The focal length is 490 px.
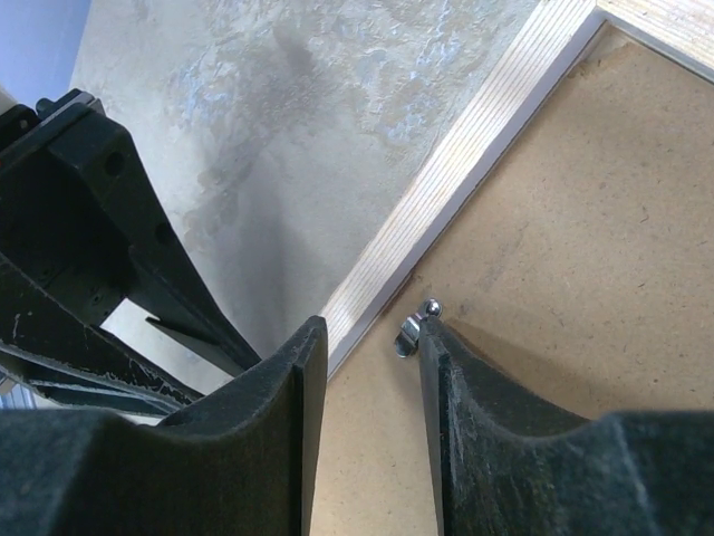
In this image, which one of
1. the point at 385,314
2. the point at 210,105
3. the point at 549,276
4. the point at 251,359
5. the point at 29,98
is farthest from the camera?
the point at 29,98

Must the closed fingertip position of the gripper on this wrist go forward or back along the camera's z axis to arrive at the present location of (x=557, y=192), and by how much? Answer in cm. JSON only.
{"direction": "back", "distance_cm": 1.8}

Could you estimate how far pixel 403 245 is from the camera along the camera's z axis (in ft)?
0.502

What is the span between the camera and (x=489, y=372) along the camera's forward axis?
96 mm

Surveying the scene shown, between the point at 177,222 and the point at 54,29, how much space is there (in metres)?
0.302

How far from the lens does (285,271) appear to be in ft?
0.717

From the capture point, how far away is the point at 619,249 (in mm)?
119

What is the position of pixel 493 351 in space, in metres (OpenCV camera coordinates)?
(0.040, 0.024, 0.140)

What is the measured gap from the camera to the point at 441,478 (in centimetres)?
9.5

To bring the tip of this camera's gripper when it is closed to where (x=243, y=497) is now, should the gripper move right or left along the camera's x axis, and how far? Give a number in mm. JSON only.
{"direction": "left", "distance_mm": 19}

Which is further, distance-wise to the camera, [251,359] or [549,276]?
[251,359]

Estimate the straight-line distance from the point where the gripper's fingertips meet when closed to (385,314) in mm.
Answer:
20

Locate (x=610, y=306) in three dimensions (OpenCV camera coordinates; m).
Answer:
(0.064, 0.010, 0.119)

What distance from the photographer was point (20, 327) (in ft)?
0.460

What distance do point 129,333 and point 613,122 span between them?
302 millimetres

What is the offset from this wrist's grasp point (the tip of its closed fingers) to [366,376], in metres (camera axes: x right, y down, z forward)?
(-0.002, 0.021, 0.024)

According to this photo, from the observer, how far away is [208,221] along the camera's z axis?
0.267 meters

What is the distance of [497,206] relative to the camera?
14.3 centimetres

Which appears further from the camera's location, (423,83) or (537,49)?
(423,83)

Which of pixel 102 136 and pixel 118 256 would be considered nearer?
pixel 102 136

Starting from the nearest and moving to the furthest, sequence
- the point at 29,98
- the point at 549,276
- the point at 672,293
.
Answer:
the point at 672,293
the point at 549,276
the point at 29,98

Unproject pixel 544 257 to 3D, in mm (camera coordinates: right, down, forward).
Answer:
(52, -3, 132)

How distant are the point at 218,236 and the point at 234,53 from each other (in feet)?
0.316

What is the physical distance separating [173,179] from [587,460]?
0.298 metres

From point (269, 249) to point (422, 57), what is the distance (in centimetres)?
10.7

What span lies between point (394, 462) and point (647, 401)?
83 millimetres

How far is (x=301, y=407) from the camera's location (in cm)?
9.6
